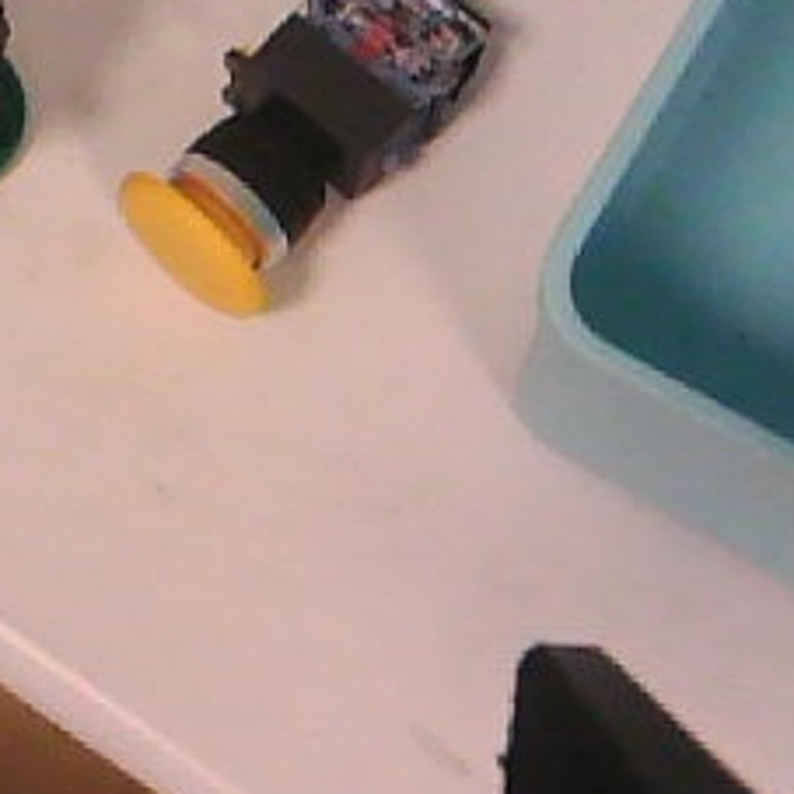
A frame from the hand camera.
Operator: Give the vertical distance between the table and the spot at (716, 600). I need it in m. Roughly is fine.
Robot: Its height is 0.00 metres.
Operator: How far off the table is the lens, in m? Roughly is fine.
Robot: The camera is at 0.35 metres.
